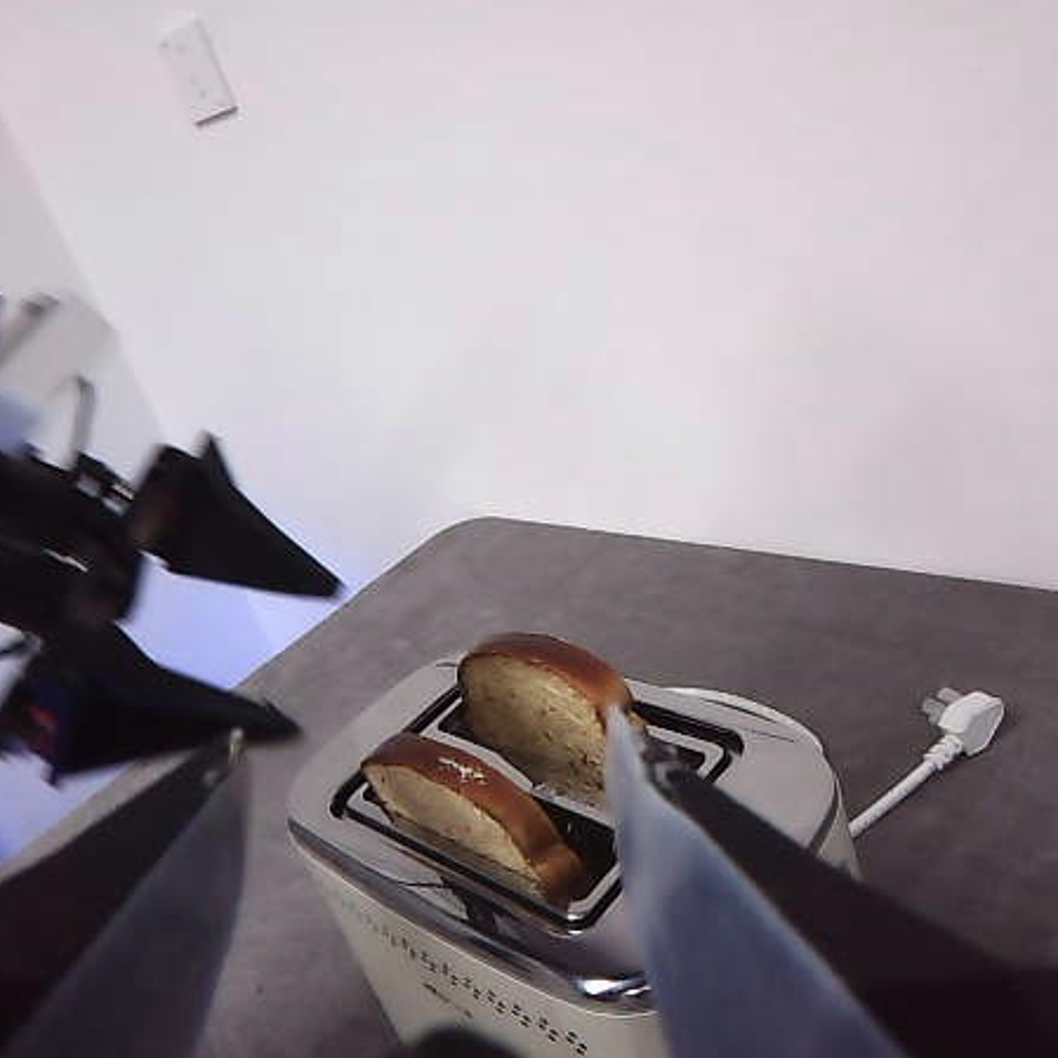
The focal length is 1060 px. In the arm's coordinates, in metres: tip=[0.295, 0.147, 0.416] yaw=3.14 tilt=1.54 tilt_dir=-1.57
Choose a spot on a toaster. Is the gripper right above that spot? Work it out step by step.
Toaster: at (455, 946)
Spot straight below the gripper: below the picture
Offset right in the picture: about -0.051 m
Offset up in the picture: about 0.220 m
Picture right, in the arm's axes = (cos(yaw), sin(yaw)) = (cos(3.14), sin(3.14)) = (-1.000, 0.002)
Picture up, in the arm's axes = (-sin(yaw), cos(yaw)) = (-0.002, -1.000)
Move = offset right * picture right + offset up * picture up = -0.051 * (-1.000, 0.002) + 0.220 * (-0.002, -1.000) = (0.051, -0.220) m
Target = tip + move = (0.295, 0.147) + (0.051, -0.220) = (0.346, -0.073) m
Length of the move = sqrt(0.051^2 + (-0.220)^2) = 0.226 m
Lined up (within 0.02 m)? 0.226 >= 0.02, so no
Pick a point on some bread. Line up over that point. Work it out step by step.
Bread: at (441, 792)
Spot straight below the gripper: below the picture
Offset right in the picture: about -0.042 m
Offset up in the picture: about 0.244 m
Picture right, in the arm's axes = (cos(yaw), sin(yaw)) = (cos(3.14), sin(3.14)) = (-1.000, 0.002)
Picture up, in the arm's axes = (-sin(yaw), cos(yaw)) = (-0.002, -1.000)
Move = offset right * picture right + offset up * picture up = -0.042 * (-1.000, 0.002) + 0.244 * (-0.002, -1.000) = (0.042, -0.244) m
Target = tip + move = (0.295, 0.147) + (0.042, -0.244) = (0.337, -0.097) m
Length of the move = sqrt(0.042^2 + (-0.244)^2) = 0.248 m
Lined up already (within 0.02 m)? 0.248 >= 0.02, so no
